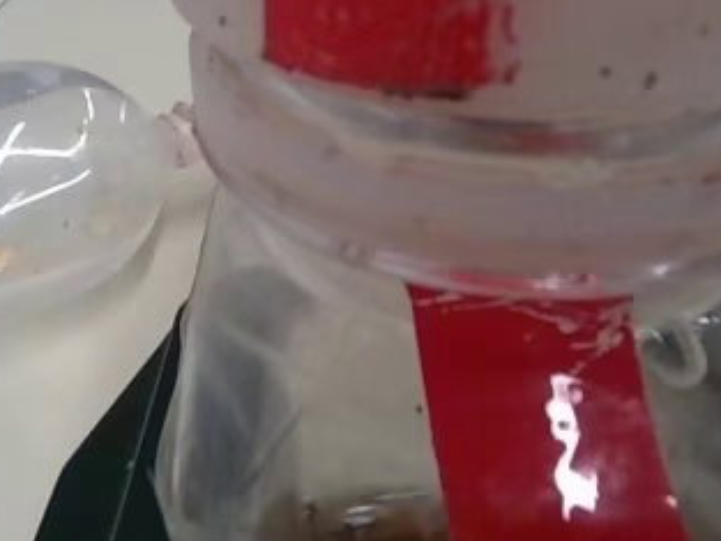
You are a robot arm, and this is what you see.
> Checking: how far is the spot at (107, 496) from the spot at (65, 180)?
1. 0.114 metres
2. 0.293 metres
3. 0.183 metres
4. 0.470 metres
3. 0.183 metres
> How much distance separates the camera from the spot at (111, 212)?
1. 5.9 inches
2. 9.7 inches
2. 9.7 inches
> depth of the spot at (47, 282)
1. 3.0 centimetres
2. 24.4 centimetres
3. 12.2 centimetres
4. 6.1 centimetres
2. 24.4 centimetres
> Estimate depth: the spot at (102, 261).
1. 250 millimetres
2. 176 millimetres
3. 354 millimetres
1. 250 millimetres
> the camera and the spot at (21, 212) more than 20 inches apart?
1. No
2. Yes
1. No
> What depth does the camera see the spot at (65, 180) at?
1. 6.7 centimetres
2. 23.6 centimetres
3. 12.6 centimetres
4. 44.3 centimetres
2. 23.6 centimetres
